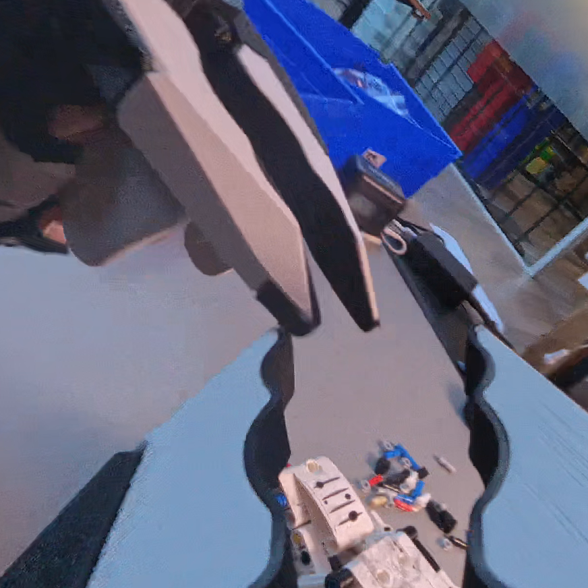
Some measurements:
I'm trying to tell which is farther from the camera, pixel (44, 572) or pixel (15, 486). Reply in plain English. The farther one is pixel (15, 486).
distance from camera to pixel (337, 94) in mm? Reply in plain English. It's 620 millimeters away.
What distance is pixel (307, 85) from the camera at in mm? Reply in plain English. Around 634 millimeters.
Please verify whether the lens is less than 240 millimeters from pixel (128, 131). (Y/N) Y
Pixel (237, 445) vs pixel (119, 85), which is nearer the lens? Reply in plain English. Pixel (237, 445) is nearer the lens.
